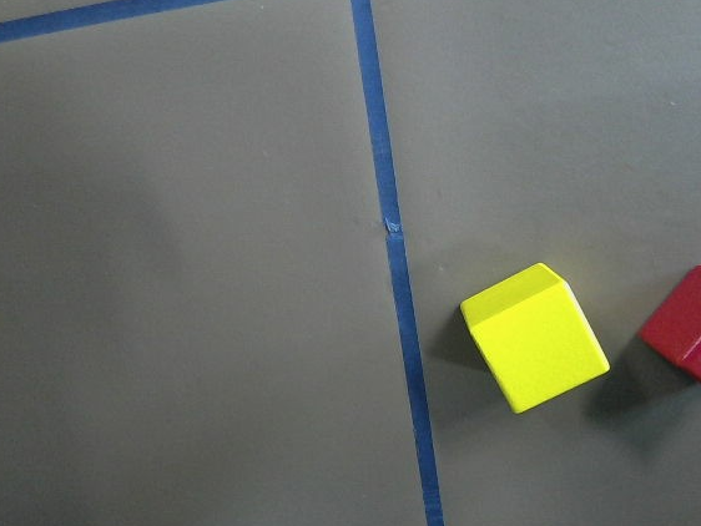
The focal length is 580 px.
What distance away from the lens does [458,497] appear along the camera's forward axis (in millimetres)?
335

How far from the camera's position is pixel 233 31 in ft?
0.985

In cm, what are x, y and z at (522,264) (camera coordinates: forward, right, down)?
(30.9, 9.2, 0.1)

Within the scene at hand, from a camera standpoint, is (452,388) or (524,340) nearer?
(524,340)

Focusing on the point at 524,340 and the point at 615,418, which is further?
the point at 615,418

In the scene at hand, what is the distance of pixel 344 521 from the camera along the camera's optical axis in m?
0.343

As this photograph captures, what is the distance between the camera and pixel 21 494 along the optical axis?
1.171 ft

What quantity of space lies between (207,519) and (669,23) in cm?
37.1

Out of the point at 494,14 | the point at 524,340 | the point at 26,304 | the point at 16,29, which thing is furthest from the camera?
the point at 26,304

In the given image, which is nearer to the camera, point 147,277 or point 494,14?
point 494,14

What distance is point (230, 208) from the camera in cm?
31.6

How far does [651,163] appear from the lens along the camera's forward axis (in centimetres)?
29.5

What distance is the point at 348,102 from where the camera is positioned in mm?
302

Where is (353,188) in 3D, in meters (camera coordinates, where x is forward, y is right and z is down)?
(0.309, 0.002, -0.040)

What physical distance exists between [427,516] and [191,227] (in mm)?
214

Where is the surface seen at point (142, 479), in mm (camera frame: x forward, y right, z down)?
(349, -124, 129)

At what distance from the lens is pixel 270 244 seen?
0.318 m

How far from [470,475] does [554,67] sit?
0.227 meters

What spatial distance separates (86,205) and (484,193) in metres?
0.216

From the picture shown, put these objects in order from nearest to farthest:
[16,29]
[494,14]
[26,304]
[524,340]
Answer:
[524,340] < [494,14] < [16,29] < [26,304]

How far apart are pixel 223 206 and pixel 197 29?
0.301 feet

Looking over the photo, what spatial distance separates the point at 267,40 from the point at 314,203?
87 millimetres

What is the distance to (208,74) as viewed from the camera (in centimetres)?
30.5
